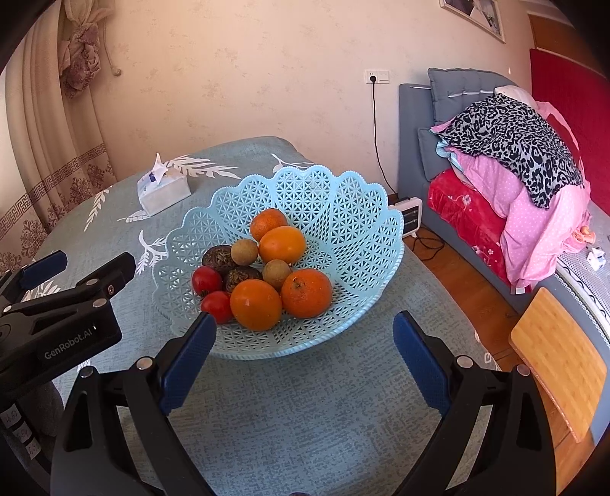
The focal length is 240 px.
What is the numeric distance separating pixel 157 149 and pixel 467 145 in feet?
5.32

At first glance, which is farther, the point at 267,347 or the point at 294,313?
the point at 294,313

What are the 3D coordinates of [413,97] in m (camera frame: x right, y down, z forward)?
(0.675, -0.931, 1.082)

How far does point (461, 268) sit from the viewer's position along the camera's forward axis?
1.09 meters

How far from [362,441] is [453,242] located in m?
1.36

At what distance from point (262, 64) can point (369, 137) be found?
76.7 cm

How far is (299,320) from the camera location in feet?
0.58

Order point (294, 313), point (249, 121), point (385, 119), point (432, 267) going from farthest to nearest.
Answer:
point (385, 119) > point (432, 267) > point (249, 121) > point (294, 313)

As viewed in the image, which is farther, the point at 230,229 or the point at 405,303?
the point at 230,229

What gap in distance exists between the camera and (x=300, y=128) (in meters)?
1.14

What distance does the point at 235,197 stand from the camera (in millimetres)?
262

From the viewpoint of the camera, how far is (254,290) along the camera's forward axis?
0.16 meters

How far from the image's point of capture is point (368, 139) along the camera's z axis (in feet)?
4.23

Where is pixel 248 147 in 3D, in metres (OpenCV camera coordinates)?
(-0.127, -0.241, 0.500)

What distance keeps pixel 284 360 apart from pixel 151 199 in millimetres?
350

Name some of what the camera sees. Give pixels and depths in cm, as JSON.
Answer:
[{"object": "fruit basket", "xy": [343, 214], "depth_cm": 23.4}]

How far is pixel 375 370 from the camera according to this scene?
0.457 feet

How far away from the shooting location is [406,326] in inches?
3.63
